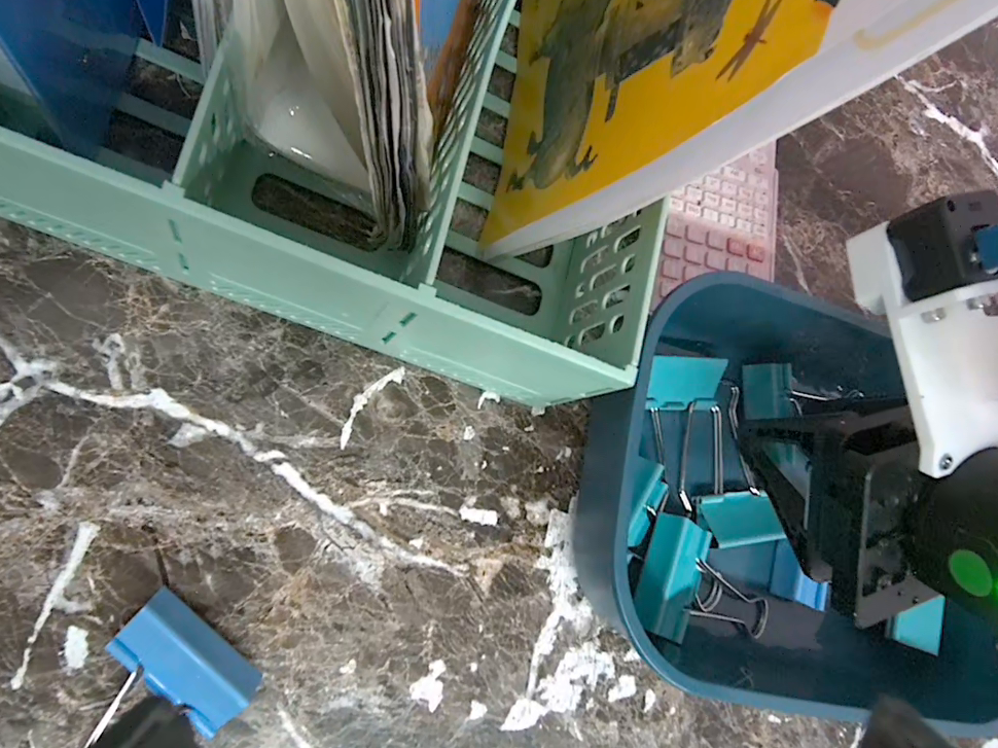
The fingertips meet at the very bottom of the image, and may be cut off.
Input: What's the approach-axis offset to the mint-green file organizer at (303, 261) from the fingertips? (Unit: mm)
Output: ~146 mm
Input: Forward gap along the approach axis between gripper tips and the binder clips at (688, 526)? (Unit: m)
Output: ~0.191 m
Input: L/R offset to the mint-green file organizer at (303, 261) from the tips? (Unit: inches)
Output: left by 2.7 in
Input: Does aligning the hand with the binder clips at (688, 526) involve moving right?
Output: yes
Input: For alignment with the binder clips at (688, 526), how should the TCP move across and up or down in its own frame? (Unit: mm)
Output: right by 80 mm; down by 130 mm
